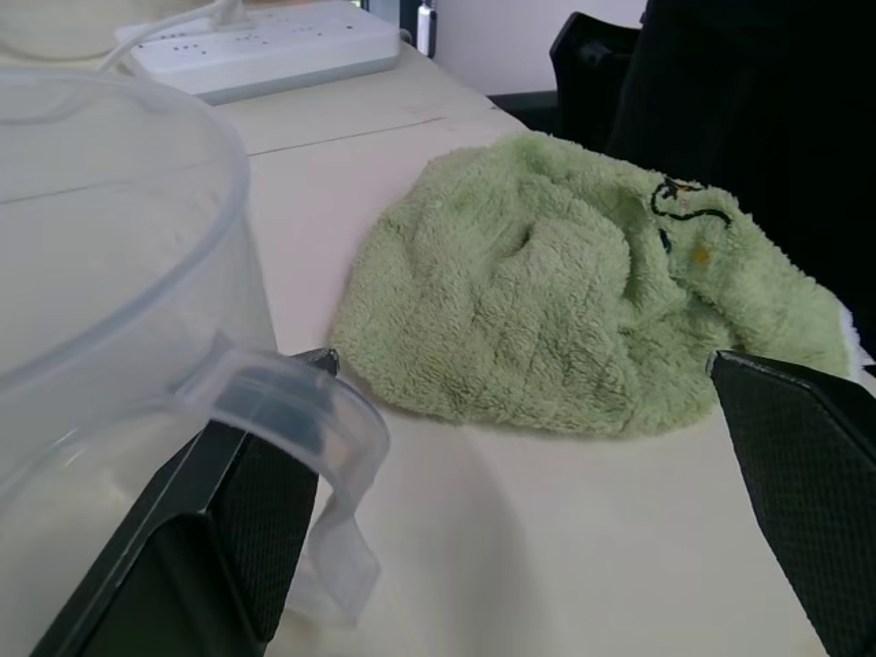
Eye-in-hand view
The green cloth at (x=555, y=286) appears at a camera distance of 17.6 cm.
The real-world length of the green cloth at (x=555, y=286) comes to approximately 18.6 cm.
